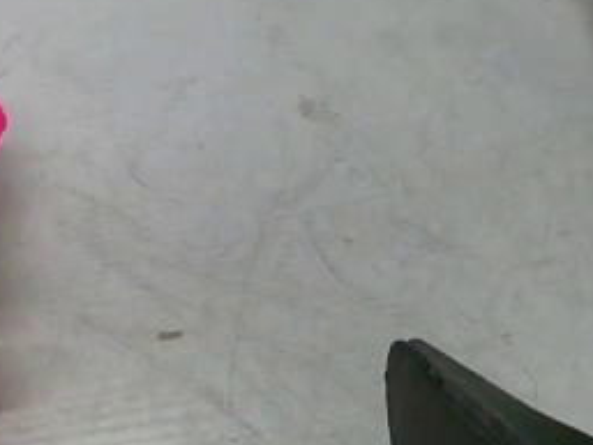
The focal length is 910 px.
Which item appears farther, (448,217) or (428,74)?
(428,74)

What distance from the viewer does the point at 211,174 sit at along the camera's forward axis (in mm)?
414

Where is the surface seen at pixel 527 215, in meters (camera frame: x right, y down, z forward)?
(0.104, -0.003, 0.433)

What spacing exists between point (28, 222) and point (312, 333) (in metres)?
0.133

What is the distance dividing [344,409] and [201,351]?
6.4 centimetres

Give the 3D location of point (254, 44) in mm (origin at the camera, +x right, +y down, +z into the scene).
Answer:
(-21, -86, 443)

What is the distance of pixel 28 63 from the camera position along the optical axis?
419mm

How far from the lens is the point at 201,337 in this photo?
1.260ft

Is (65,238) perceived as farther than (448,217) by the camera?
No

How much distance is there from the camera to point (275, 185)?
41.7 cm

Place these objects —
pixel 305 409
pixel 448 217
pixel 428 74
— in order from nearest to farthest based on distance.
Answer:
pixel 305 409 → pixel 448 217 → pixel 428 74

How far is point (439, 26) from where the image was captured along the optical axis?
1.525 ft

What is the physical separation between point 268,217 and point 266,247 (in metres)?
0.014

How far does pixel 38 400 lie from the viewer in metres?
0.362

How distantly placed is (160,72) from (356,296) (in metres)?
0.140

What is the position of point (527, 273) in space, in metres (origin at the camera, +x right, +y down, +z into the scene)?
(0.102, 0.023, 0.422)

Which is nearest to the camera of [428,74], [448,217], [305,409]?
[305,409]

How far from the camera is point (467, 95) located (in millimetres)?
452

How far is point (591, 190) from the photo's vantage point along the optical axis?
444mm

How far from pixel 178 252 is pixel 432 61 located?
160 millimetres

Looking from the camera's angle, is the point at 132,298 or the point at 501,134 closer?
the point at 132,298

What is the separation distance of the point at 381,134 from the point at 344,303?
0.086m

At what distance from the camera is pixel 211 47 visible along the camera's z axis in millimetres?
439
